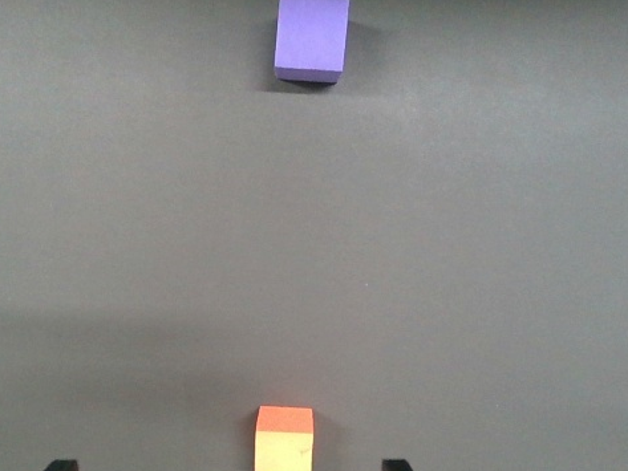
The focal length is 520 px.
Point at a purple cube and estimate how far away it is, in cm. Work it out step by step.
Pixel: (311, 36)
Edge pixels: (275, 36), (345, 41)
Size in pixels = sqrt((345 - 275)^2 + (41 - 36)^2) = 70 px
Physical size ≈ 6.3 cm
Depth = focal length * physical size / size in pixels = 520 * 6.3 / 70 = 46.8 cm
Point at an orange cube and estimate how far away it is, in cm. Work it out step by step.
Pixel: (284, 447)
Edge pixels: (253, 445), (312, 447)
Size in pixels = sqrt((312 - 253)^2 + (447 - 445)^2) = 59 px
Physical size ≈ 6.2 cm
Depth = focal length * physical size / size in pixels = 520 * 6.2 / 59 = 54.6 cm
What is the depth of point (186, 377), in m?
0.594
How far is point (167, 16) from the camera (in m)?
0.510
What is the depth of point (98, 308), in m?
0.584
